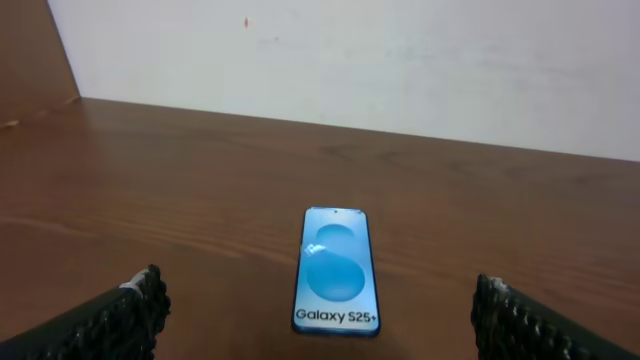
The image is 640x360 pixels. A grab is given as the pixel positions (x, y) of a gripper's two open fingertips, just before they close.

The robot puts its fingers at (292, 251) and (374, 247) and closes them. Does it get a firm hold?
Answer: Yes

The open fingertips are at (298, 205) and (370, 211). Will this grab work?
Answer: No

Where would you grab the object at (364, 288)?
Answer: [[290, 259], [377, 266]]

